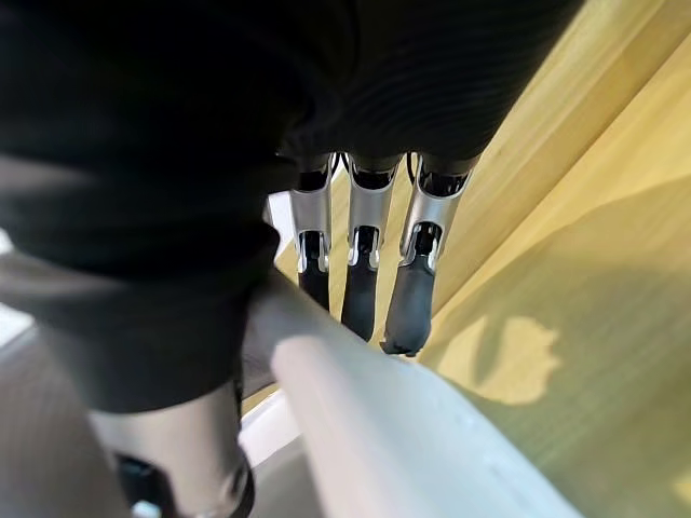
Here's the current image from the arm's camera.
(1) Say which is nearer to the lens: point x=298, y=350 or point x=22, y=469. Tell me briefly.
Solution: Point x=298, y=350 is the nearer one.
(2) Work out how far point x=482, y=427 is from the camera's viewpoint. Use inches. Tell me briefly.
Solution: The camera is 3.2 inches from point x=482, y=427.
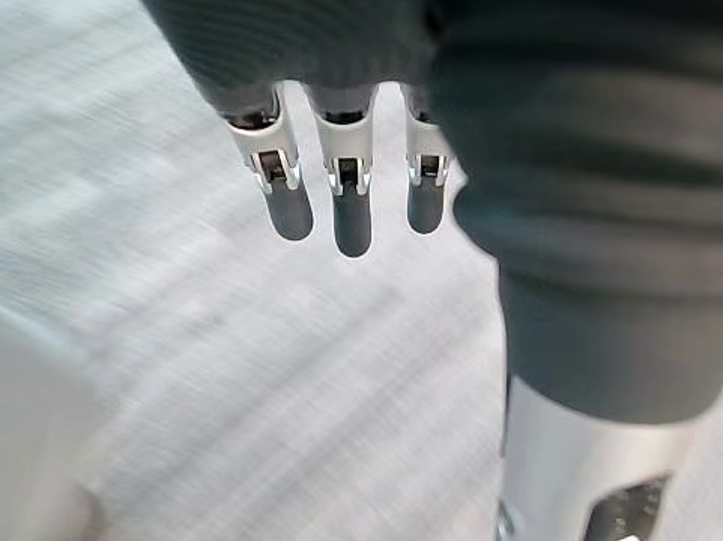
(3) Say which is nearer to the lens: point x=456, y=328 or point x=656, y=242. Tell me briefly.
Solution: Point x=656, y=242 is the nearer one.
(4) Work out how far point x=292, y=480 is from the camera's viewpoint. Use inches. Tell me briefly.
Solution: The camera is 21.5 inches from point x=292, y=480.
